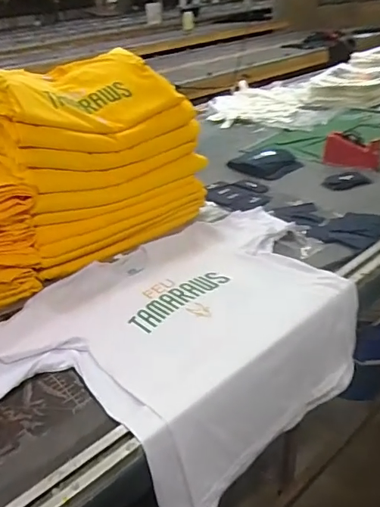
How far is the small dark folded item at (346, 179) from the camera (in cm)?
152.7
